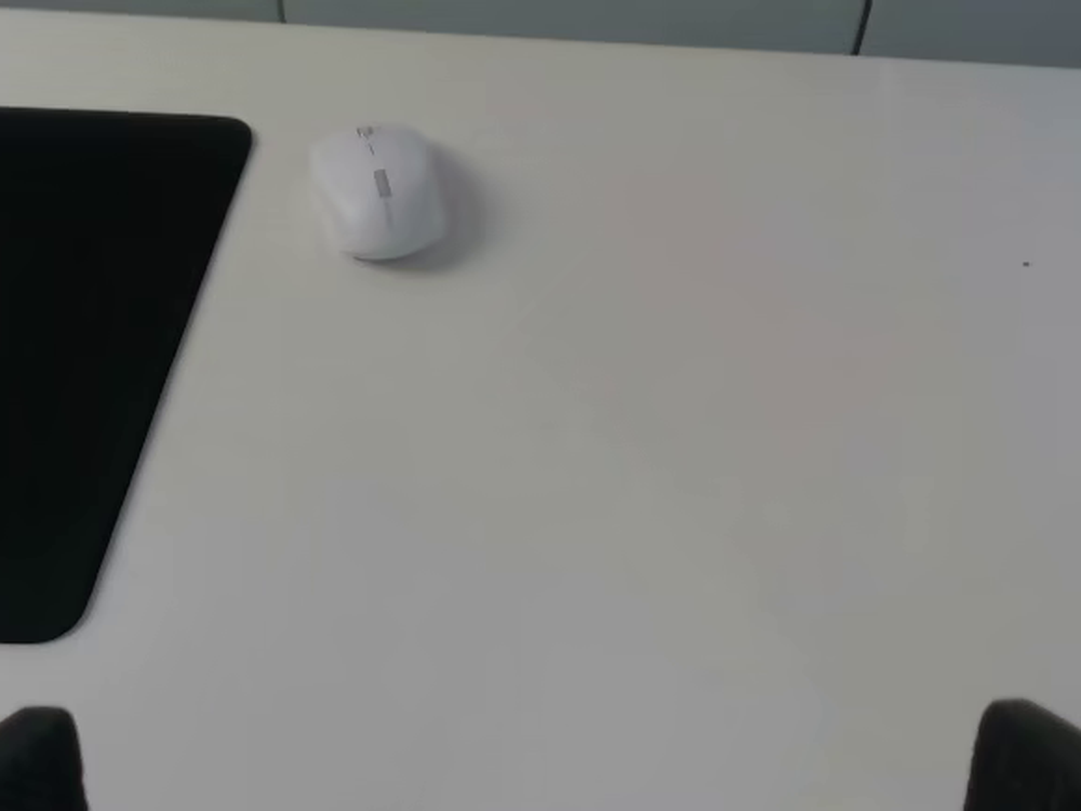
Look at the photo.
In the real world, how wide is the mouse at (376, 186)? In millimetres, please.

57 mm

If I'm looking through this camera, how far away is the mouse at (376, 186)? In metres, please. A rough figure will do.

0.53 m

